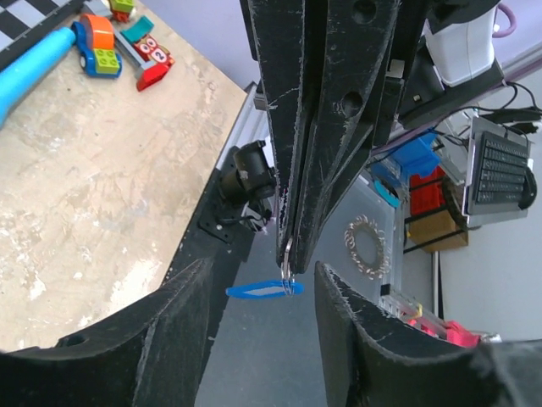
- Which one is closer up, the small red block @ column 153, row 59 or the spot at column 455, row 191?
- The small red block @ column 153, row 59
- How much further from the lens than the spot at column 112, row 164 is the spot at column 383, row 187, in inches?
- 20.4 in
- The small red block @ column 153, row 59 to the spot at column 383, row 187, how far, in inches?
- 28.6 in
